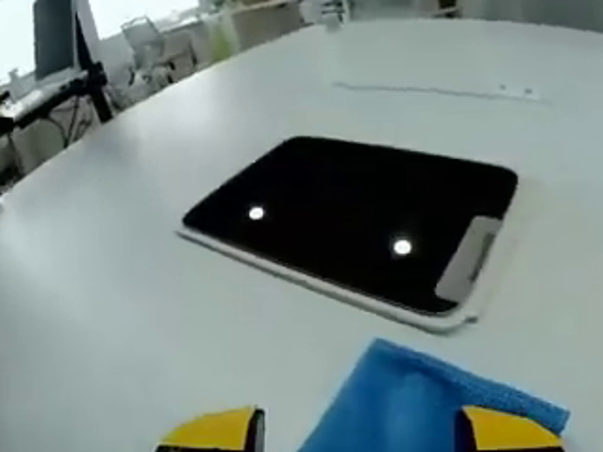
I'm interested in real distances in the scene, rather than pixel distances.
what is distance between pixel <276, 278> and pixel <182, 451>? roughly 16.6 cm
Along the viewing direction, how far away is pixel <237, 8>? roughly 359.2 cm
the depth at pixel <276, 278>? roughly 24.4 cm
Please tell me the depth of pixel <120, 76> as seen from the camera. roughly 427.5 cm
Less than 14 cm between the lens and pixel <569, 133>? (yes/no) no
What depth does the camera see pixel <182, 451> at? roughly 8.0 cm
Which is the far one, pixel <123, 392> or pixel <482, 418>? pixel <123, 392>
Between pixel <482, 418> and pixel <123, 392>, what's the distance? roughly 18.8 cm
